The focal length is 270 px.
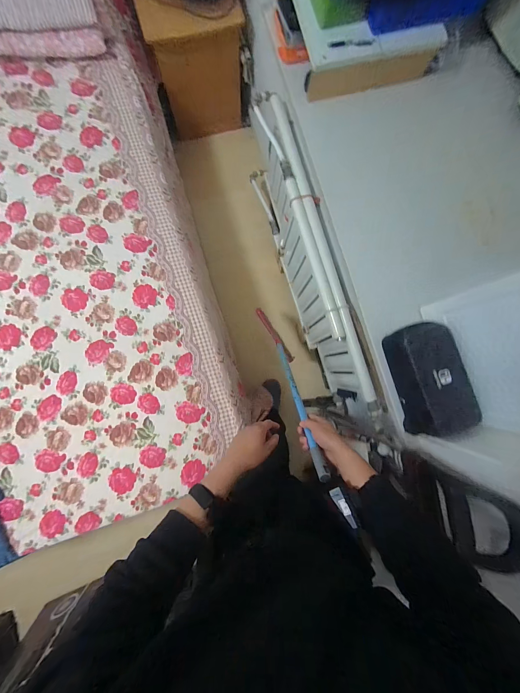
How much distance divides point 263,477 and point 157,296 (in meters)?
0.675

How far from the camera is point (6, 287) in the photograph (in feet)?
2.957

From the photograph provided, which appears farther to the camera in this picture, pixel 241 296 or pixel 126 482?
pixel 241 296

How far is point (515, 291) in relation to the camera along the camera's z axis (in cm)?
54.9

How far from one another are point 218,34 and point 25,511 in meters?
1.910

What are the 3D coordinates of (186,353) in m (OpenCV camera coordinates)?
(-0.255, 0.024, 0.937)

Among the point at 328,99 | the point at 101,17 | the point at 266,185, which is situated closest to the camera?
the point at 328,99

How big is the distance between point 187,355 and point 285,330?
2.194 ft

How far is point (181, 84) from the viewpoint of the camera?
4.119 feet

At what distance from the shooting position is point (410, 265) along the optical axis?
3.167 feet

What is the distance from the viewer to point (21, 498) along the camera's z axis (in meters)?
0.840

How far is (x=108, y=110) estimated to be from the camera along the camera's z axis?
0.973 metres

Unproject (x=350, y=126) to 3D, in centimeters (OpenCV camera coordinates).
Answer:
(29.3, -71.6, 88.3)

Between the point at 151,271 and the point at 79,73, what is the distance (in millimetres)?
757

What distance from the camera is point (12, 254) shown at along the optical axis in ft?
3.001

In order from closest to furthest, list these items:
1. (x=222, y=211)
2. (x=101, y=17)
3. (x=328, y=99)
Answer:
(x=328, y=99) < (x=101, y=17) < (x=222, y=211)

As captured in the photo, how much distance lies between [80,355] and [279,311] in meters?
0.945

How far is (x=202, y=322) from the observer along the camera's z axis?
95.1 cm

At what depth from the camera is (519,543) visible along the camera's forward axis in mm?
536

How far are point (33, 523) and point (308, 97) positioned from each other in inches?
61.60

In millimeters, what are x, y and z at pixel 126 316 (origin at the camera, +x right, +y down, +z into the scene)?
(-459, -103, 934)

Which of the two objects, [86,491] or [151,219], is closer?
[86,491]

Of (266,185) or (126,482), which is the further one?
(266,185)
